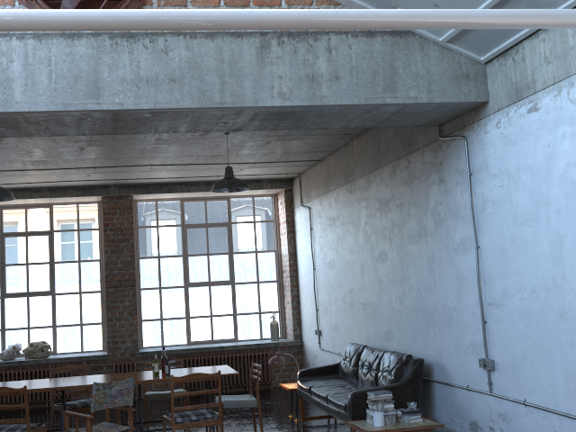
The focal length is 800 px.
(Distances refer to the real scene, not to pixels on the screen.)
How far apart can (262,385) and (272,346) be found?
2.43 ft

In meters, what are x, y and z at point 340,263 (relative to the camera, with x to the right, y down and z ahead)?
(0.80, 0.72, 12.32)

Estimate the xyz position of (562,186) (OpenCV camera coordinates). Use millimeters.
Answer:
(2090, -226, 6179)

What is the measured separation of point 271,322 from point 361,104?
8.94m

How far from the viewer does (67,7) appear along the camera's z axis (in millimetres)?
6768

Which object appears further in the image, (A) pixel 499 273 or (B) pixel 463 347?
(B) pixel 463 347

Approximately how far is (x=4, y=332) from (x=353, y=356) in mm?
7470

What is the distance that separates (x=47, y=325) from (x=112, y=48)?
958 cm

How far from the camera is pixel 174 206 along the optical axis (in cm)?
1570

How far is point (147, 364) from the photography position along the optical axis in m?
11.2

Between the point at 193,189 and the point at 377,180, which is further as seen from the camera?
the point at 193,189

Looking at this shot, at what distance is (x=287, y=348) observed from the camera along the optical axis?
1511 cm

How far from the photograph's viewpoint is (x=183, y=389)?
11.2 m

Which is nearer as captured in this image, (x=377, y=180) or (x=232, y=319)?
(x=377, y=180)

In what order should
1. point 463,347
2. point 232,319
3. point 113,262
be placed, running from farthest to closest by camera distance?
point 232,319
point 113,262
point 463,347

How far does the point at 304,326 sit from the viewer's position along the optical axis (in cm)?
1490

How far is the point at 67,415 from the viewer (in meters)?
8.70

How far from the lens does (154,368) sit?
32.0 ft

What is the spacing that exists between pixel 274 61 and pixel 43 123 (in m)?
2.10

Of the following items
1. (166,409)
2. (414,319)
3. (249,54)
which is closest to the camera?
(249,54)

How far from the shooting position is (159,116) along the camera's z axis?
6949 millimetres

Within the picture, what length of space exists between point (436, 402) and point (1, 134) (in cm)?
535

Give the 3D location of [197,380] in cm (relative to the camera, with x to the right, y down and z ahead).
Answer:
(-100, 180, 882)
